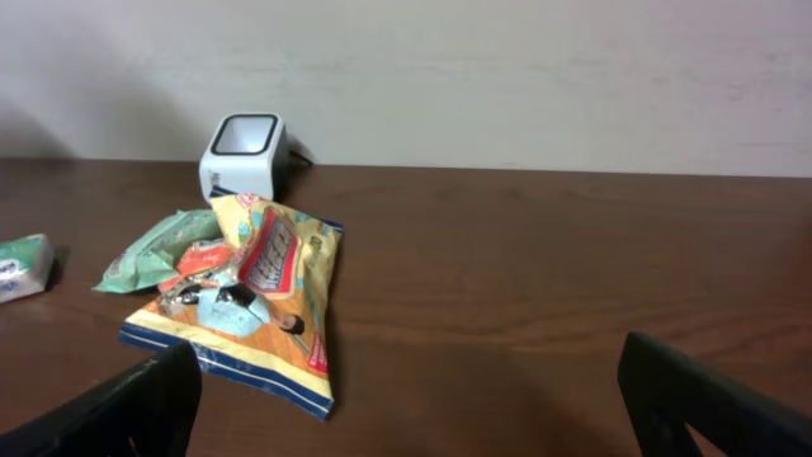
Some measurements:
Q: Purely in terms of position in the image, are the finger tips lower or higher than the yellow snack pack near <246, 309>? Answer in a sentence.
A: In the image, the finger tips appear lower than the yellow snack pack near <246, 309>.
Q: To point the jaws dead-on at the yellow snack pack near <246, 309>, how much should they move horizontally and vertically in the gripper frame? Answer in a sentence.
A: To center the yellow snack pack near <246, 309> on the tool axis, the gripper moves 0.096 meters left and 0.080 meters down.
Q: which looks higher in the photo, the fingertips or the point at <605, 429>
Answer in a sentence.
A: In the photo, the fingertips appear higher than the point at <605, 429>.
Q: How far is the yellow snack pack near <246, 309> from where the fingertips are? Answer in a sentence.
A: The gap between the jaw tips and the yellow snack pack near <246, 309> is about 0.185 meters.
